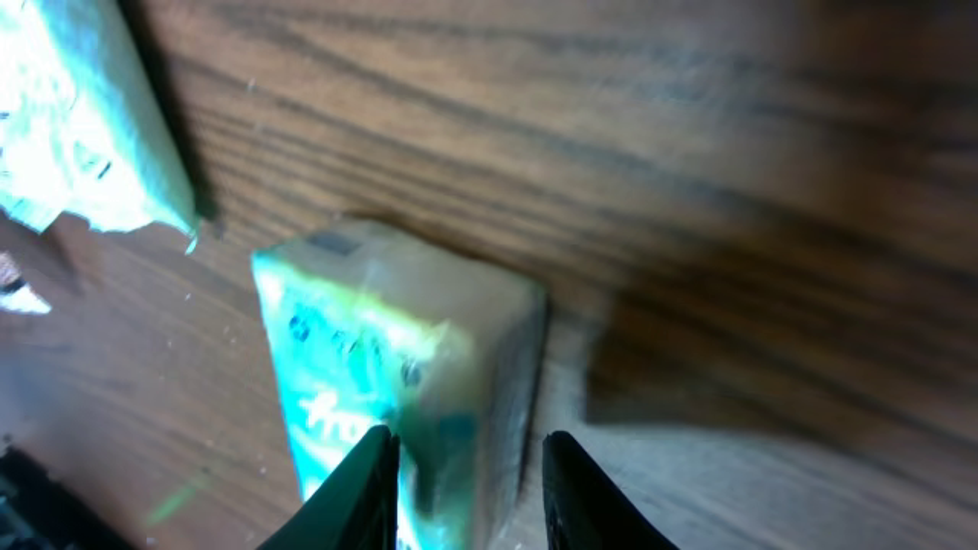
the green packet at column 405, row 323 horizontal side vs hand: Left.
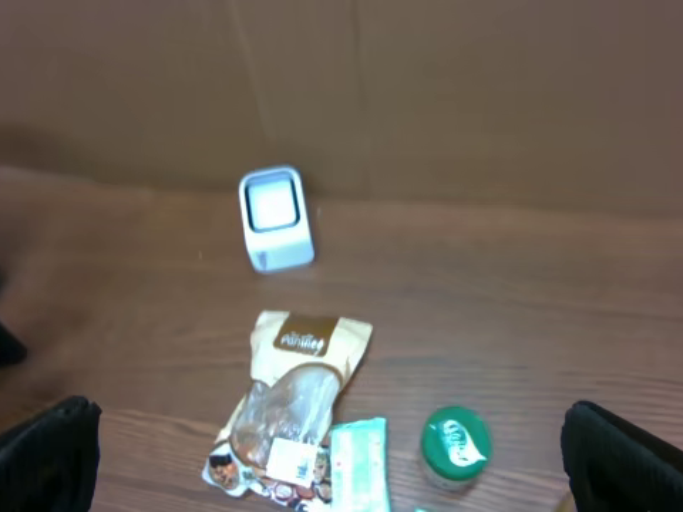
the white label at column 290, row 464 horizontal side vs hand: Left.
